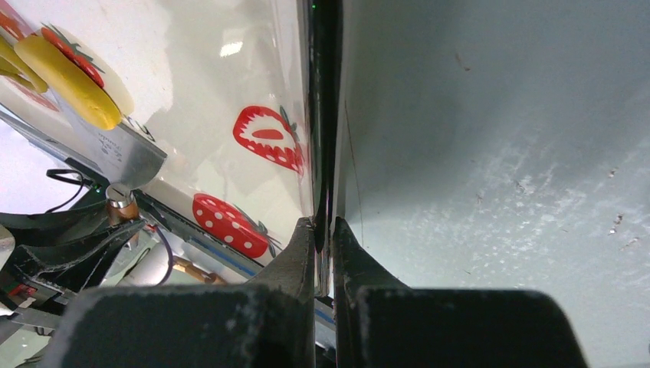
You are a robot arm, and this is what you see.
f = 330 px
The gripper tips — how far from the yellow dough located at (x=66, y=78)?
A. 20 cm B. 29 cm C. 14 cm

C

